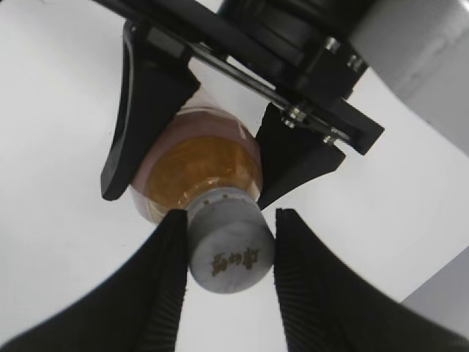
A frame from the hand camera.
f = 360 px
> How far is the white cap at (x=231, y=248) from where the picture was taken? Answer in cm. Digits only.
11.5
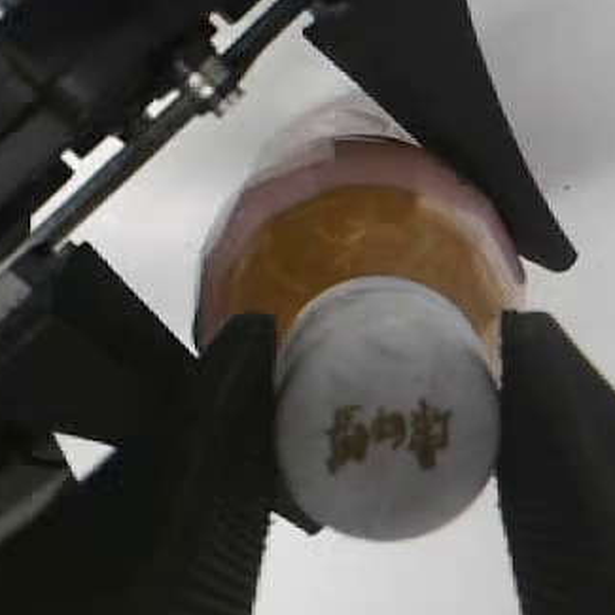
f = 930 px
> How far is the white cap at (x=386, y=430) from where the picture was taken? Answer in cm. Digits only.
11.4
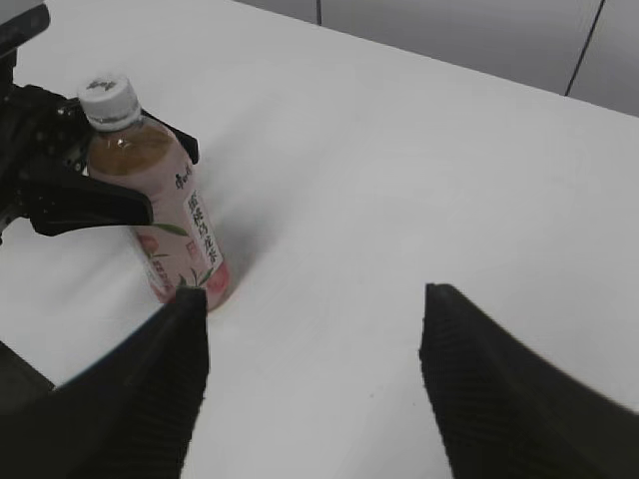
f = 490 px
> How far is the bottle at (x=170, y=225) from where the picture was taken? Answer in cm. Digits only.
34.0
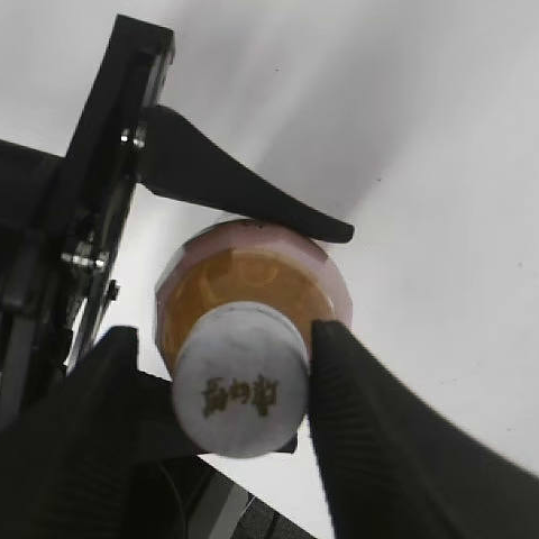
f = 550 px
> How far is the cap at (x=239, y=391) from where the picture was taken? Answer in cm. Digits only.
11.5
